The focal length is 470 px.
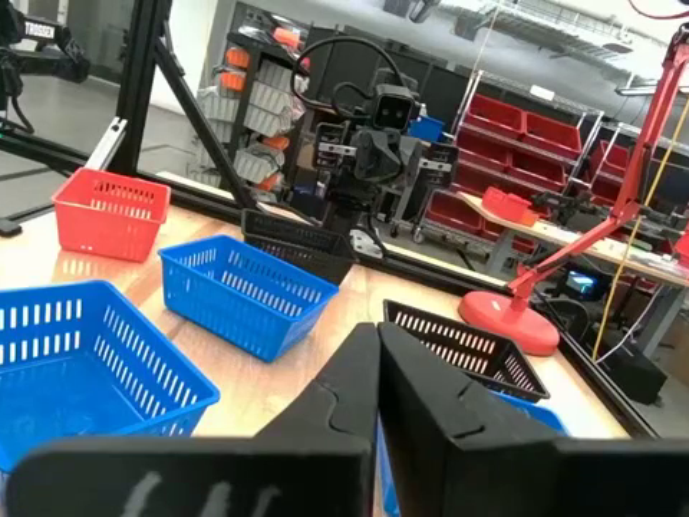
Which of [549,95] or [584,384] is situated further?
[549,95]

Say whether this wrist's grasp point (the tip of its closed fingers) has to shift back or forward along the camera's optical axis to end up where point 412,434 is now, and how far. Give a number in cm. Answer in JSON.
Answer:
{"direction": "back", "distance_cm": 3.5}

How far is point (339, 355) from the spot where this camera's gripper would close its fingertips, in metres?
0.026

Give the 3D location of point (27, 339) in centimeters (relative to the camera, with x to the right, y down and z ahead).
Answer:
(-21.6, 5.5, 30.9)

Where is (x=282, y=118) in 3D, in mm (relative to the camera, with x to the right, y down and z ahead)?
(-332, -741, 2464)

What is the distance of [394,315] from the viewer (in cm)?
50.8

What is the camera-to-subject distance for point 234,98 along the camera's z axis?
2379 millimetres

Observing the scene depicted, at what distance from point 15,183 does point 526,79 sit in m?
3.939

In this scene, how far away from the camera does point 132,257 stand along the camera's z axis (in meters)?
0.505

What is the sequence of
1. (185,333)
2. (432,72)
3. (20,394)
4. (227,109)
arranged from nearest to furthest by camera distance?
(20,394) → (185,333) → (227,109) → (432,72)

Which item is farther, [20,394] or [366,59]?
[366,59]

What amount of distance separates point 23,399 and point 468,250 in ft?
13.758

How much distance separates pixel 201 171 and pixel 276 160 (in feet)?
1.492

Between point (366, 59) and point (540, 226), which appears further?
point (366, 59)

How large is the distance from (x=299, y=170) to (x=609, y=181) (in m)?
2.430

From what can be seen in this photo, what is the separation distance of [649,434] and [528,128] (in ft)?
11.960

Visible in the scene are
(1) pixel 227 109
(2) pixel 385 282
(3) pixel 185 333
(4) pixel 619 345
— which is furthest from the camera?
(4) pixel 619 345

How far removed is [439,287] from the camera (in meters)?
0.764

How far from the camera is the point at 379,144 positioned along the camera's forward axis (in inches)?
21.61

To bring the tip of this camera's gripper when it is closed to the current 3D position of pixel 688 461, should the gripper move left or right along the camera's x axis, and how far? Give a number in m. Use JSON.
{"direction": "right", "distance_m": 0.019}

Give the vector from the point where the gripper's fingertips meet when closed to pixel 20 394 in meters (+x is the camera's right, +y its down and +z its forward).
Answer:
(-0.215, 0.068, 0.181)

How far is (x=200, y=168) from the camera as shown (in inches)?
100.07

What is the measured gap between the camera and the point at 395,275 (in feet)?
2.485

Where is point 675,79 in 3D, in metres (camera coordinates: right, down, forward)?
(0.419, -0.227, 0.599)

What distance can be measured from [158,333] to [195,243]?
0.591ft

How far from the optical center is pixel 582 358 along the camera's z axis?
0.636 meters

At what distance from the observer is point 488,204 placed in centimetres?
239.2
